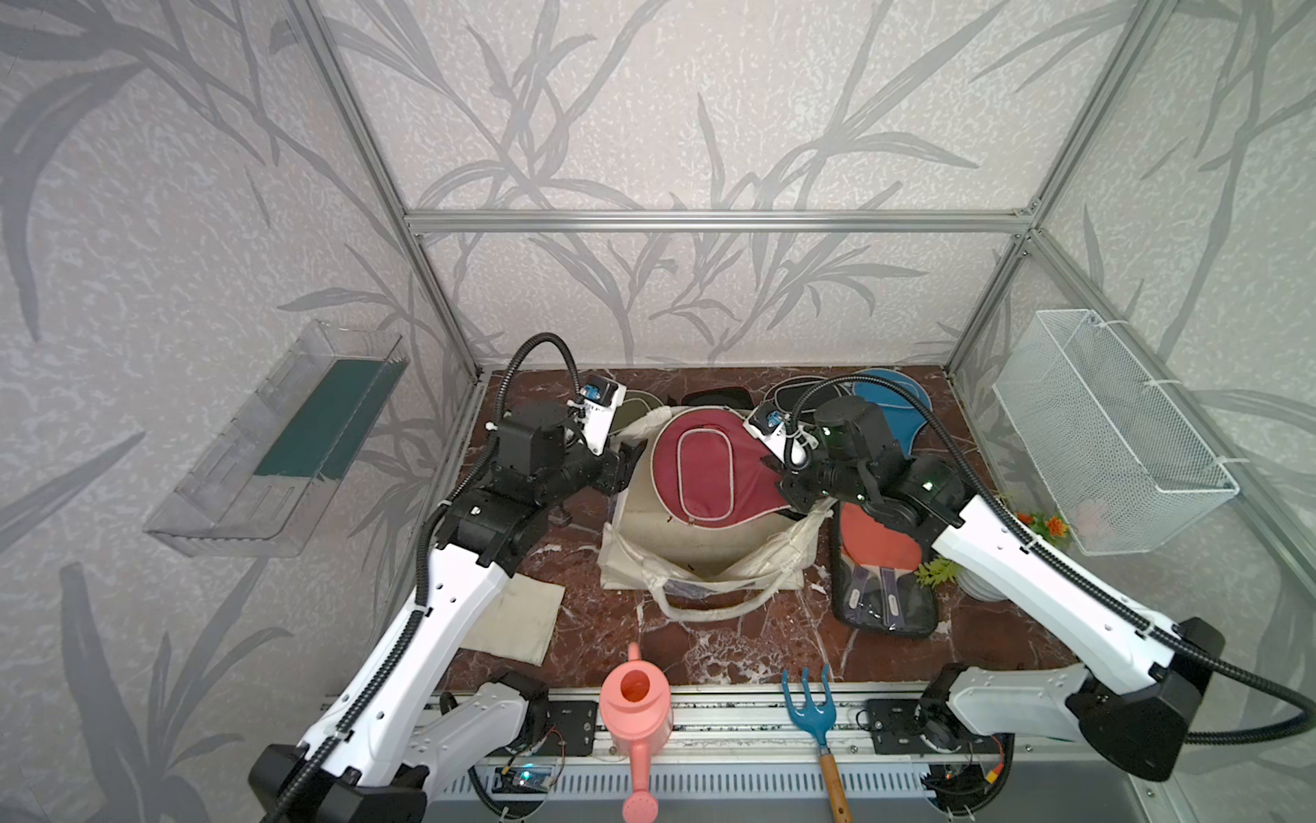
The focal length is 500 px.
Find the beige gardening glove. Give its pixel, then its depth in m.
(528, 608), 0.866 m
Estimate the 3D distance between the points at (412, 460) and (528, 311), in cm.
39.9
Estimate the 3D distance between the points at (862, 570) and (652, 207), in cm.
77.1
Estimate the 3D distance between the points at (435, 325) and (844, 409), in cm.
94.5
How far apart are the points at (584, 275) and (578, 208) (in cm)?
14.8
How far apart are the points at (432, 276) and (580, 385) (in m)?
0.655
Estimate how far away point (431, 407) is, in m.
1.103
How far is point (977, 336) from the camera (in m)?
1.160
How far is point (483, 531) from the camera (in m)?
0.479
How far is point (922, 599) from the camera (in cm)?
85.7
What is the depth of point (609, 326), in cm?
118.4
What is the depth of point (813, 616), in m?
0.860
